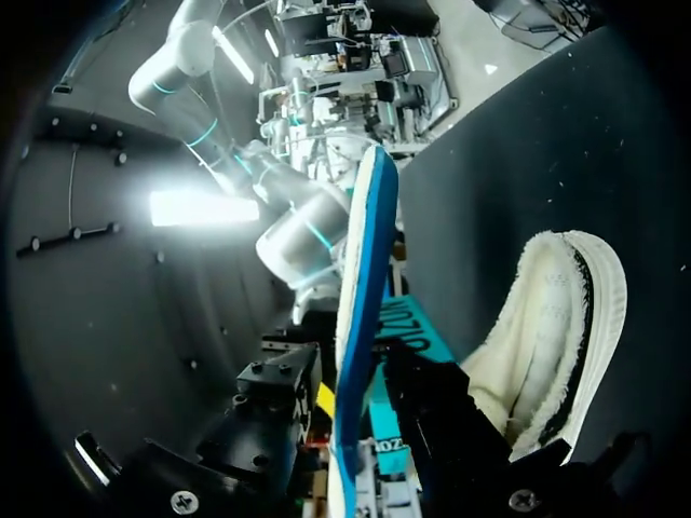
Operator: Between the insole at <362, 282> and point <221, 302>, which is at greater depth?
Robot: Between point <221, 302> and the insole at <362, 282>, the one that lies farther from the camera is point <221, 302>.
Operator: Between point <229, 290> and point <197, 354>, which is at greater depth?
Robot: Between point <197, 354> and point <229, 290>, the one that lies farther from the camera is point <229, 290>.
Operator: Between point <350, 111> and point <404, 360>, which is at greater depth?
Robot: Between point <404, 360> and point <350, 111>, the one that lies farther from the camera is point <350, 111>.
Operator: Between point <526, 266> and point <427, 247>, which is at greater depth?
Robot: Between point <427, 247> and point <526, 266>, the one that lies farther from the camera is point <427, 247>.
